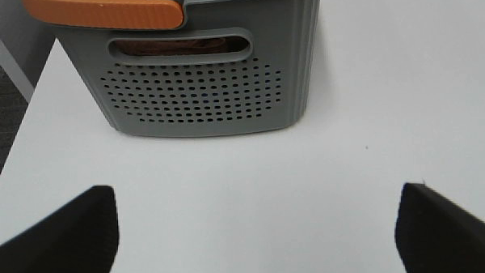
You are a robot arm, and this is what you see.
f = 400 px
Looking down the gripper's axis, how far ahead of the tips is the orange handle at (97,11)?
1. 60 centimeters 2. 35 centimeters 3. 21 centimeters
3

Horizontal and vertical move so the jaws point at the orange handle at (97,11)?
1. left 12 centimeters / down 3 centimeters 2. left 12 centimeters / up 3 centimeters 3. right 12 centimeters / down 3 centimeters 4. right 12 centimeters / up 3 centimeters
2

